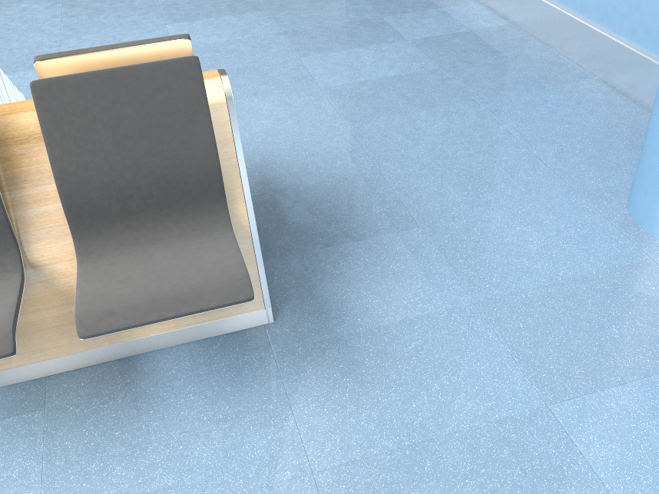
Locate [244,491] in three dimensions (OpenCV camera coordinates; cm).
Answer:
(-23, 67, 187)

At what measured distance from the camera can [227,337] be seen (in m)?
2.35

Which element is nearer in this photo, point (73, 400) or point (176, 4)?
point (73, 400)

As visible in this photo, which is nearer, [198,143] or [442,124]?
[198,143]

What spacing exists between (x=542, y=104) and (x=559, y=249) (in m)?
1.28

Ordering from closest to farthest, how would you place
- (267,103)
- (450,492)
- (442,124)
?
(450,492) → (442,124) → (267,103)

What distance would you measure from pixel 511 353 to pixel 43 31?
4261 millimetres

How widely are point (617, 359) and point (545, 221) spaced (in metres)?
0.77

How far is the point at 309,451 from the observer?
1.97 m

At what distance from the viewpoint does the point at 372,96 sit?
12.6ft

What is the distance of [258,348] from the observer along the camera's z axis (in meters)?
2.30

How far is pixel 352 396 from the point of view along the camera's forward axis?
212 cm

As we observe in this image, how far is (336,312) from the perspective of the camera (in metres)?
2.43

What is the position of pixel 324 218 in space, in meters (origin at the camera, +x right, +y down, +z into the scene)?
(-0.02, -0.12, 2.90)

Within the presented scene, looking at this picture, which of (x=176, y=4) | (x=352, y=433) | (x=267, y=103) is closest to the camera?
(x=352, y=433)

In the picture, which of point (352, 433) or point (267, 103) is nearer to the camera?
point (352, 433)

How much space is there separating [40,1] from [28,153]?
4.15 metres

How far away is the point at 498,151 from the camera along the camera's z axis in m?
3.28

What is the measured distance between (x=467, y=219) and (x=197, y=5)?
133 inches

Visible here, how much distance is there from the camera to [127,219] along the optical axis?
2140 millimetres

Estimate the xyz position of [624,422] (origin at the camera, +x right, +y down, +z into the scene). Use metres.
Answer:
(0.86, 0.51, 2.00)

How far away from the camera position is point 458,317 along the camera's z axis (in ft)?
7.80

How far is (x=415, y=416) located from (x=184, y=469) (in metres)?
0.69
